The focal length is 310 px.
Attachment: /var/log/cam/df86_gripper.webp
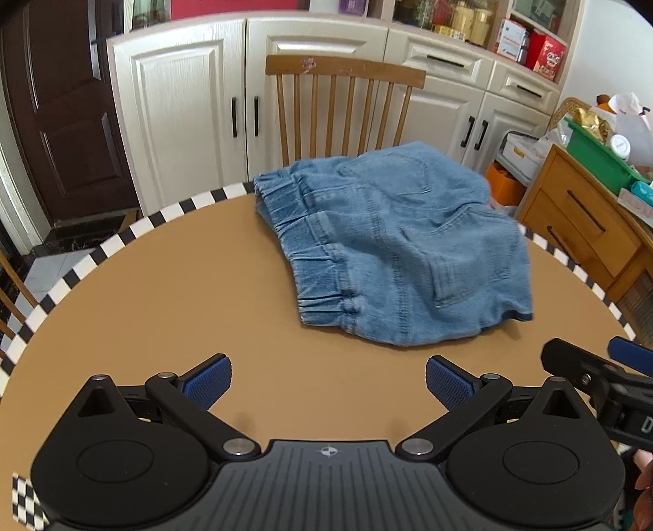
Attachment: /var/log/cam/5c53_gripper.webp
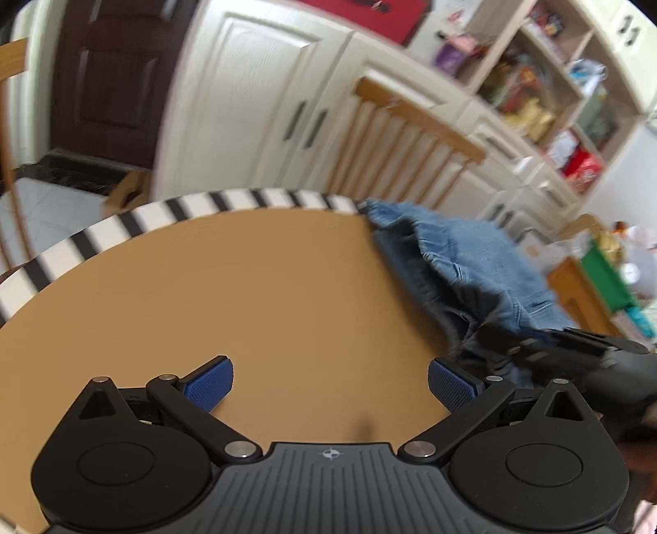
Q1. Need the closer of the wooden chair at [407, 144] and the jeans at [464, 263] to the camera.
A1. The jeans

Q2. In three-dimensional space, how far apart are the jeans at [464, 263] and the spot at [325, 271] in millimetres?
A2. Approx. 140 mm

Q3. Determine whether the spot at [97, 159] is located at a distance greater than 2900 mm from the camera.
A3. No

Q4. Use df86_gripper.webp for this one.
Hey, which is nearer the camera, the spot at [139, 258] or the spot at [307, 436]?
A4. The spot at [307, 436]

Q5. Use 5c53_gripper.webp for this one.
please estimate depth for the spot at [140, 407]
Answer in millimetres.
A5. Approx. 81 mm

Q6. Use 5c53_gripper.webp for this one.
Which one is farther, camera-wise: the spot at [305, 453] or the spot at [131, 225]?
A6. The spot at [131, 225]

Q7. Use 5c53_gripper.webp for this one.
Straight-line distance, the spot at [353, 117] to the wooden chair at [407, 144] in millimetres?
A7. Approx. 185 mm

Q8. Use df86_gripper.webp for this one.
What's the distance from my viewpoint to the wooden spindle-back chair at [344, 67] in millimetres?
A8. Approx. 691 mm

